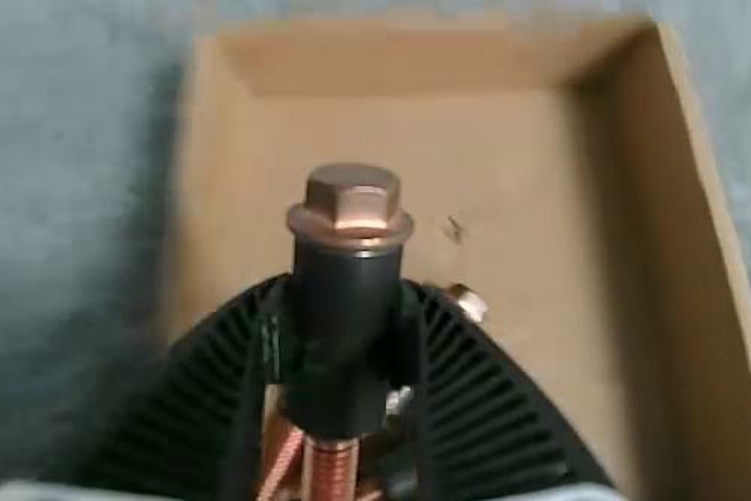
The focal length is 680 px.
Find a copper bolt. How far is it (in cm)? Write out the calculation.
Pixel: (329, 469)
Edge pixels: (303, 483), (355, 486)
Apparent size = sqrt((355 - 303)^2 + (486 - 483)^2) = 52 px
Actual size: about 1.0 cm
Distance = focal length * actual size / apparent size = 680 * 1.0 / 52 = 13.1 cm
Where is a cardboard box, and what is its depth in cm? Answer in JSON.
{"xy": [545, 143], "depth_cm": 25.3}
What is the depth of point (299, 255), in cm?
11.9
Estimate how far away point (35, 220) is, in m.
0.233
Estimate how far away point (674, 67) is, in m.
0.226
